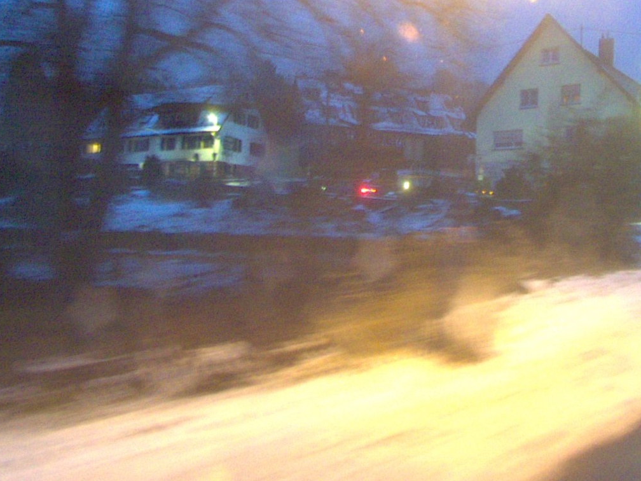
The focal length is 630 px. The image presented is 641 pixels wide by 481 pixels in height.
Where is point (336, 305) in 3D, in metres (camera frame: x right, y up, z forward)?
(0.23, -0.92, 9.41)

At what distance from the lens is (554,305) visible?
26.3 feet

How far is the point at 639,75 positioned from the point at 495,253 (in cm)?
3877

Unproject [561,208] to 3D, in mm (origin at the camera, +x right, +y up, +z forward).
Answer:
(5131, 674, 13637)

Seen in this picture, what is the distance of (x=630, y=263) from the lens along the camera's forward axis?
12.3 m

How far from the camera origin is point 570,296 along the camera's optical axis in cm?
862

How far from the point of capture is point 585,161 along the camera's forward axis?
1264 centimetres

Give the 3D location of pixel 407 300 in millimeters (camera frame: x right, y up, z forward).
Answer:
(1041, -686, 7655)

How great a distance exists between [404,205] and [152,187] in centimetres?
1213

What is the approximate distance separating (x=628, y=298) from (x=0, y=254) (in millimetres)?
13002

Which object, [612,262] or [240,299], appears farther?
[612,262]

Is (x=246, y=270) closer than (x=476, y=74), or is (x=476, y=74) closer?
(x=246, y=270)

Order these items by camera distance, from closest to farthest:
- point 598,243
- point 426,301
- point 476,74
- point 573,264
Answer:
point 426,301, point 573,264, point 598,243, point 476,74

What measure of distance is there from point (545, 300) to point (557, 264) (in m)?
2.78

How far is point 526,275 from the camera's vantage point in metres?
9.39

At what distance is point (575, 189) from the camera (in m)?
13.1

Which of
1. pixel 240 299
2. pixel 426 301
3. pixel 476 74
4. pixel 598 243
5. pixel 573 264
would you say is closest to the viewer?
pixel 426 301

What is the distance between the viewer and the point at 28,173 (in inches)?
1067

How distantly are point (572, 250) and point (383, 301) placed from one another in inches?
207

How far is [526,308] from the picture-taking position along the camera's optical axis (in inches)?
302

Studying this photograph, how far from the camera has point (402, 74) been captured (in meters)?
13.3

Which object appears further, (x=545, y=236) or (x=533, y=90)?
(x=533, y=90)

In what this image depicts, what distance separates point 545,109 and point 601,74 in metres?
4.00
